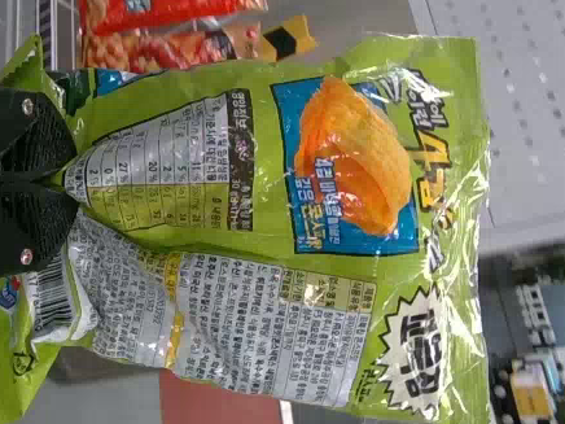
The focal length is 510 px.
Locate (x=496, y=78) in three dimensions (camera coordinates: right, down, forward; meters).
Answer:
(0.180, -0.113, 0.433)

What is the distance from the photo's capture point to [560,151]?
0.41m

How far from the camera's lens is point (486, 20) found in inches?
17.51

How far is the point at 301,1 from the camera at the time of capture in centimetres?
178.7

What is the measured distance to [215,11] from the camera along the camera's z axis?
57.9cm

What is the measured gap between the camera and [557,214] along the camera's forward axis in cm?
39.8

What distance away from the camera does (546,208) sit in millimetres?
404

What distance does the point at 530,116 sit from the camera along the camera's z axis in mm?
418

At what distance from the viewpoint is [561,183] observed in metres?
0.40

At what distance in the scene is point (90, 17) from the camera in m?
0.56
